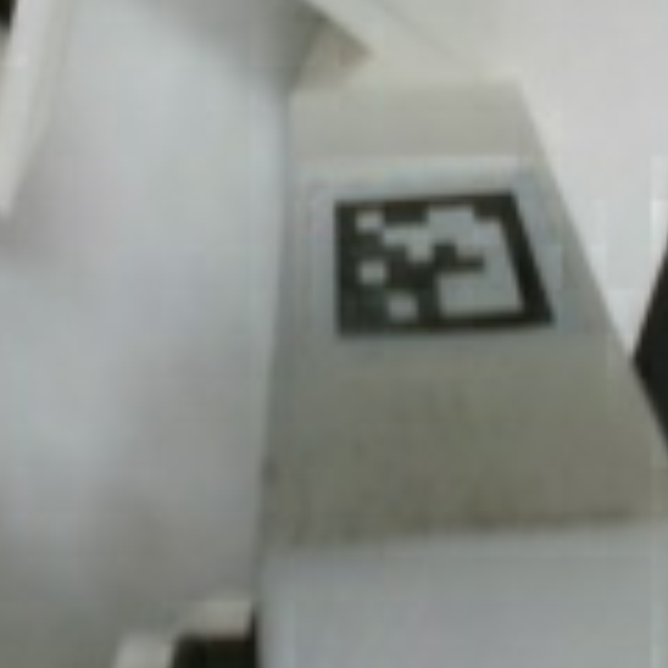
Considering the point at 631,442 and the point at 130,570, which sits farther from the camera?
the point at 130,570

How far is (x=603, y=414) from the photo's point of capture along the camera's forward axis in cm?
6.9

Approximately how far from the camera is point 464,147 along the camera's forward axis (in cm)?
9.6

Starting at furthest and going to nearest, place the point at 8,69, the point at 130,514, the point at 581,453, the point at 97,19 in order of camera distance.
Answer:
the point at 130,514 > the point at 97,19 > the point at 8,69 > the point at 581,453

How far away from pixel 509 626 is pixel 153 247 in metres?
0.101

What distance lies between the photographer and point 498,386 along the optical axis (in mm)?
71

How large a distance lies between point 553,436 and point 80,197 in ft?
0.337

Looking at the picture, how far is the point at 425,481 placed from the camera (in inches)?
2.57

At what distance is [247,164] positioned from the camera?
151 millimetres

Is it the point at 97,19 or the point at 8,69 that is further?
the point at 97,19

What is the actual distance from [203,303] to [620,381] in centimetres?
9.7

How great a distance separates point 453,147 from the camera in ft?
0.314

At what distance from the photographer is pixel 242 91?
0.485 feet

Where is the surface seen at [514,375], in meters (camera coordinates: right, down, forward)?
(0.015, 0.002, 0.072)

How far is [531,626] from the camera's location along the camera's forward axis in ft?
0.210

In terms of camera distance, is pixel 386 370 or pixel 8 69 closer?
pixel 386 370

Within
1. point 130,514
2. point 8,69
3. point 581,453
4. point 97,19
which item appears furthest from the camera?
point 130,514

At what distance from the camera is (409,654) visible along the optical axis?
6.4 cm

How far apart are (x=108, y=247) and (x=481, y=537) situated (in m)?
0.104

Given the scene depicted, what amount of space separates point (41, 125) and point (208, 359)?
0.037 meters

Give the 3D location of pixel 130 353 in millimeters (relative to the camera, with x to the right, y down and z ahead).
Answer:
(-35, 2, 157)

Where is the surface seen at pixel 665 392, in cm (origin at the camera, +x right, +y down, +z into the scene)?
(6.5, 0.7, 17.0)

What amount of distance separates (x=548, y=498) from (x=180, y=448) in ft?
0.352
